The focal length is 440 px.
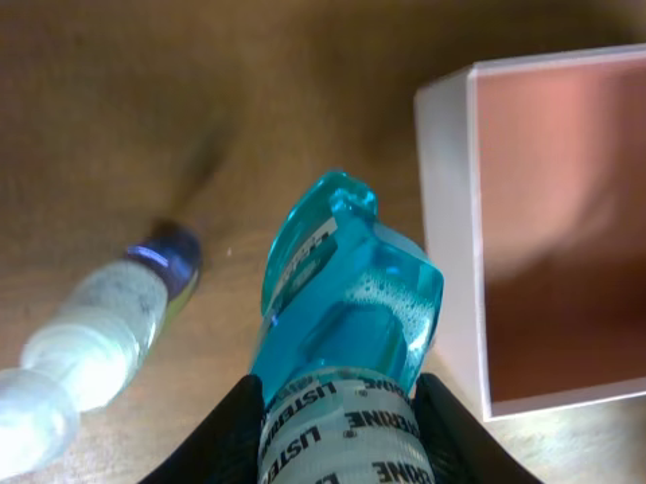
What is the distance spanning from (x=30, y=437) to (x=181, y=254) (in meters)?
0.138

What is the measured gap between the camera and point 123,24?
27.3 cm

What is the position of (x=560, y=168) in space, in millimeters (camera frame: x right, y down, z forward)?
(172, -53, 307)

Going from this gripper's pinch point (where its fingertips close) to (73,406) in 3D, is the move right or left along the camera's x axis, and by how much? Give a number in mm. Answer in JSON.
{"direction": "left", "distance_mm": 90}

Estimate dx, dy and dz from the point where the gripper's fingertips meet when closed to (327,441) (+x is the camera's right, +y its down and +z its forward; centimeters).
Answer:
(-0.3, -0.3, -2.8)

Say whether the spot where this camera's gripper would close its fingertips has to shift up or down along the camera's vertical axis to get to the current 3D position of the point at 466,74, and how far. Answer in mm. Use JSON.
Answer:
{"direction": "up", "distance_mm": 114}

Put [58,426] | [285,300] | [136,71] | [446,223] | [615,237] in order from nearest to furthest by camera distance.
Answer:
[285,300] < [58,426] < [446,223] < [136,71] < [615,237]

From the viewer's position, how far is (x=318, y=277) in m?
0.110

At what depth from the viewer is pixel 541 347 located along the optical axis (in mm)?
310

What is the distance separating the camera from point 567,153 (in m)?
0.305

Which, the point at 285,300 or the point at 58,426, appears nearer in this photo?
the point at 285,300

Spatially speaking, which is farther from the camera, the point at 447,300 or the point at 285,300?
the point at 447,300

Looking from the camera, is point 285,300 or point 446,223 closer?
point 285,300

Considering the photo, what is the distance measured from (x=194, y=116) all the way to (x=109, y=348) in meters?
0.161

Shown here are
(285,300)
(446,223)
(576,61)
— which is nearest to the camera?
(285,300)

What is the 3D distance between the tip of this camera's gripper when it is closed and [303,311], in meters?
0.023

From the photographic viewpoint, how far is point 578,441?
1.177 ft

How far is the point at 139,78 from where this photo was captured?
280 millimetres

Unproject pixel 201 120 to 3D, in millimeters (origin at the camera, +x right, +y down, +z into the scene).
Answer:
(-79, -79, 287)

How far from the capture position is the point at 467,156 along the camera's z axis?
214 mm

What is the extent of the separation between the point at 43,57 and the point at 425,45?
0.240m

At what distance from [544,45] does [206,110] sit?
232mm

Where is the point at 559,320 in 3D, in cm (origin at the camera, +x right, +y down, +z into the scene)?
(18.4, 6.1, 32.9)

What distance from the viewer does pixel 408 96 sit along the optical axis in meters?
0.292

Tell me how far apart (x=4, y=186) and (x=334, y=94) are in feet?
0.724

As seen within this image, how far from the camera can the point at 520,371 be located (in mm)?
283

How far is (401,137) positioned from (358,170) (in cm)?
3.7
